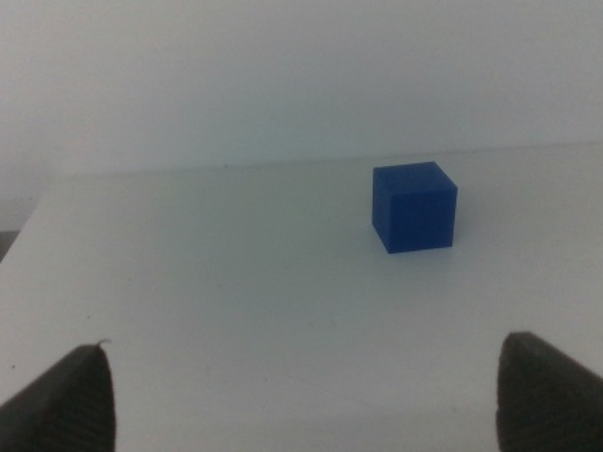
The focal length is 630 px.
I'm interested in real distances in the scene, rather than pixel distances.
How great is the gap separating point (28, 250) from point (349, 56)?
12.80 inches

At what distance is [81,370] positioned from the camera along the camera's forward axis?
103 millimetres

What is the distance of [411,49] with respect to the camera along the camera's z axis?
58.4 centimetres

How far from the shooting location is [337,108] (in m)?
0.60

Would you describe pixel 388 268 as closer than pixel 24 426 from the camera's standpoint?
No

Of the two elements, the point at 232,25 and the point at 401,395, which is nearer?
the point at 401,395

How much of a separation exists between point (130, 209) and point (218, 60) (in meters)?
0.16

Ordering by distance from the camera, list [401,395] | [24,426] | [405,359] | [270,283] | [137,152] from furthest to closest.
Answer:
1. [137,152]
2. [270,283]
3. [405,359]
4. [401,395]
5. [24,426]

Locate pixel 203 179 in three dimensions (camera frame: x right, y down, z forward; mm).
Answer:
(-95, -45, 607)

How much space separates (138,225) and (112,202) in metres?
0.06

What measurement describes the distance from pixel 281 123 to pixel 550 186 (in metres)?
0.25

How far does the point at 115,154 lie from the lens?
1.996ft

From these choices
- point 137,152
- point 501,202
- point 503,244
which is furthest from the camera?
point 137,152

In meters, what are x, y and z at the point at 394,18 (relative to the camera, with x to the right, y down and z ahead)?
(0.083, -0.186, 0.570)

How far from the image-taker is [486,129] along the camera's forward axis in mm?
630

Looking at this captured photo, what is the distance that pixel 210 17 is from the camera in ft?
1.82

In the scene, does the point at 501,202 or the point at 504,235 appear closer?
the point at 504,235

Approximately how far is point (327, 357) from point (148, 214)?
24.2 centimetres

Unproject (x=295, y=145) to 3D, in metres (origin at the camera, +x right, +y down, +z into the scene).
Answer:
(-0.006, -0.079, 0.620)

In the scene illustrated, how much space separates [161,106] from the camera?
58.9 cm

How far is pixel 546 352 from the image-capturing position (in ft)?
0.35

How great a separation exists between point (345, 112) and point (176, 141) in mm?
165

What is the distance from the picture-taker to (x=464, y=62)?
1.950 ft
